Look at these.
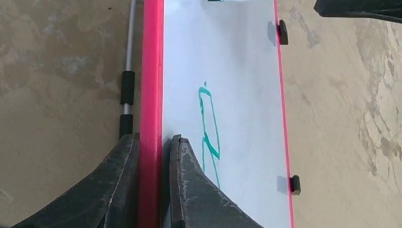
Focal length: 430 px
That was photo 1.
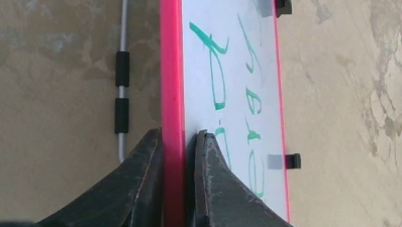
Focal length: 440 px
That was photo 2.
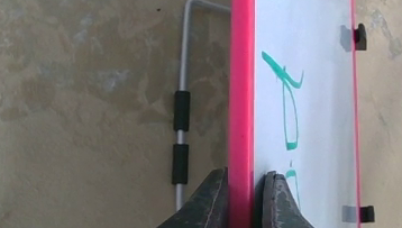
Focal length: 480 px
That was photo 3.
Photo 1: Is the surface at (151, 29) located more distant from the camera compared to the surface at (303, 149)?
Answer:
No
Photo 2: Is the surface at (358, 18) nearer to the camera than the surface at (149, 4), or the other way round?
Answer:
The surface at (149, 4)
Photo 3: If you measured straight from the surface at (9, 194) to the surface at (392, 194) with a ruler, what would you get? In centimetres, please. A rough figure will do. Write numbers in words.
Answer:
Thirty-three centimetres
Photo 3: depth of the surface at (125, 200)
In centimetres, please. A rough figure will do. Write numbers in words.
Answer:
Thirty centimetres
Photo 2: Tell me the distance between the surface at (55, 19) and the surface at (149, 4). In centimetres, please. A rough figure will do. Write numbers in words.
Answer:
Eight centimetres
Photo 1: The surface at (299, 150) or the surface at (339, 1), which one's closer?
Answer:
The surface at (339, 1)
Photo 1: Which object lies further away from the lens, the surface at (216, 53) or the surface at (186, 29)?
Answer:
The surface at (216, 53)
